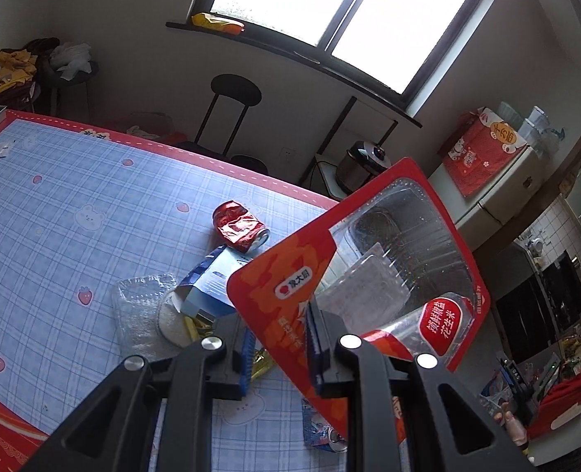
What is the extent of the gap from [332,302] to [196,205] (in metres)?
0.429

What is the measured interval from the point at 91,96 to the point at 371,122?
1.651 m

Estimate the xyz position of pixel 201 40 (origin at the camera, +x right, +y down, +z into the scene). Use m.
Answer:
(-0.404, -0.917, 0.872)

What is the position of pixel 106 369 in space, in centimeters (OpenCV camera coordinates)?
(-24.4, 18.2, 24.0)

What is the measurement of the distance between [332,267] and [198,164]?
0.527 meters

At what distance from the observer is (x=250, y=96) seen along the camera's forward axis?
38.99 inches

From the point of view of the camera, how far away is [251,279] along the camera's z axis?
0.107 metres

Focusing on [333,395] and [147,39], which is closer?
[333,395]

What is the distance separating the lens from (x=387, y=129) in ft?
4.697

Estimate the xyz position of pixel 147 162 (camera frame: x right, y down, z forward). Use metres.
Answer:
(-0.321, -0.166, 0.490)

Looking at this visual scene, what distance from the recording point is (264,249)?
489 millimetres

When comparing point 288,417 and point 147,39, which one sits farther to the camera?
point 147,39

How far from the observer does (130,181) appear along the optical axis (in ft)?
1.440

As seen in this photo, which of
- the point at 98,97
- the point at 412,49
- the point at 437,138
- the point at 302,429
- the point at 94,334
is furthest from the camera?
the point at 437,138

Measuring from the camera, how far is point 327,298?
117 millimetres

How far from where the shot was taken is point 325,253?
12.2 cm

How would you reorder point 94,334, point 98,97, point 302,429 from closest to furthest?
point 94,334
point 302,429
point 98,97

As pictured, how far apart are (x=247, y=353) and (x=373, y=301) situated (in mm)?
77

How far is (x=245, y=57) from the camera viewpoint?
0.992 meters

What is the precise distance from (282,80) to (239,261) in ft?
3.631

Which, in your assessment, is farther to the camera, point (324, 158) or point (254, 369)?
point (324, 158)

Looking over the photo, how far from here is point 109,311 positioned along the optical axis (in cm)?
28.9

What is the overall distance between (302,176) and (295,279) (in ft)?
5.305
